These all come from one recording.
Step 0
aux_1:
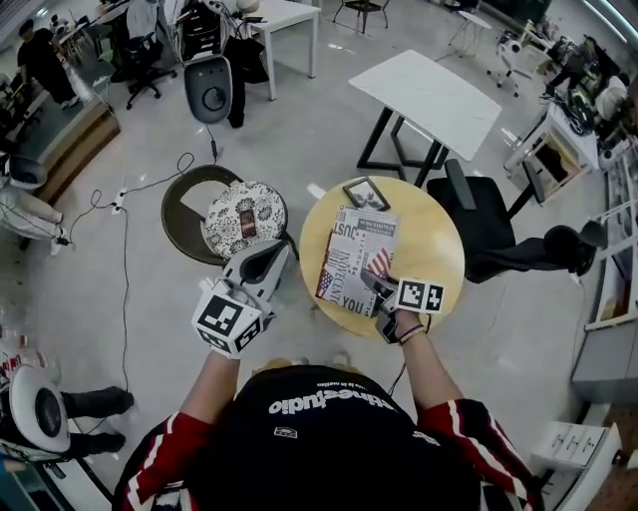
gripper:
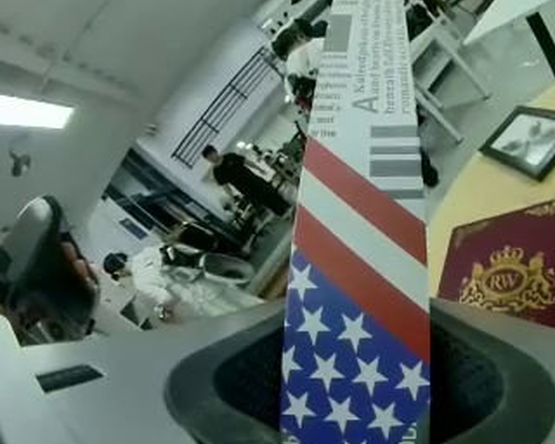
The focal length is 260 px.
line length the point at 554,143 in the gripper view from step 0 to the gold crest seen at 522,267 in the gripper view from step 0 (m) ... 0.204
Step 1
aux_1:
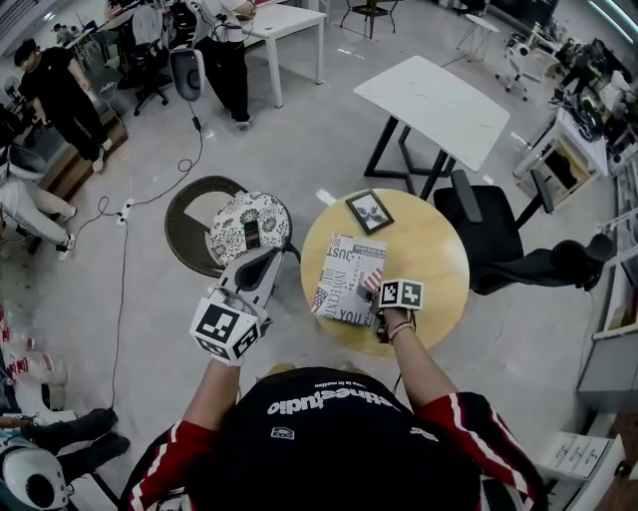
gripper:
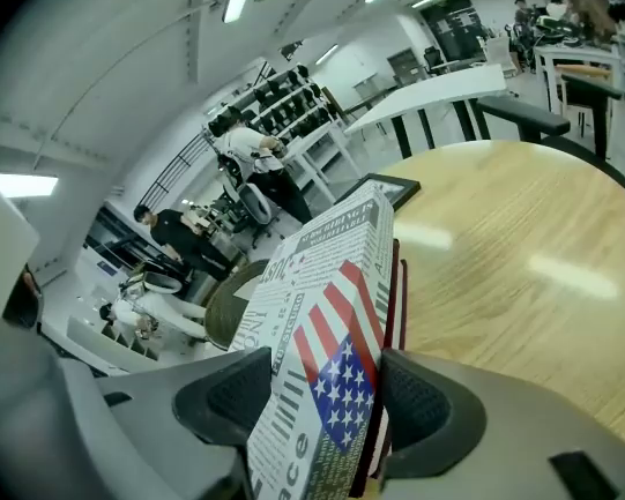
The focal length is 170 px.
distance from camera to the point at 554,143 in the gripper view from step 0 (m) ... 0.205
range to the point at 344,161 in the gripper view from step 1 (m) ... 2.538
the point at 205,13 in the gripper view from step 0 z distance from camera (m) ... 2.508
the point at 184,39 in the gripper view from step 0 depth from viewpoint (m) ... 2.662
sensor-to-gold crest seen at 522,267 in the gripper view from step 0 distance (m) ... 0.178
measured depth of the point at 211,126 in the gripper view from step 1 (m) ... 1.840
